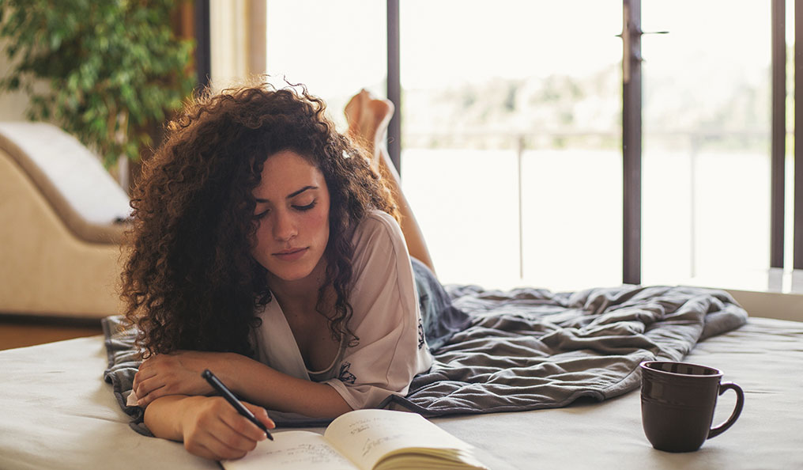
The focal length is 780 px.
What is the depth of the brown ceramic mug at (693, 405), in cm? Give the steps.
Endpoints: (640, 405), (744, 405)
Real span ≈ 13.7 cm
Apparent span = 744 − 640 = 104 px
Depth = focal length × real span / apparent span = 780 × 13.7 / 104 = 102.8 cm
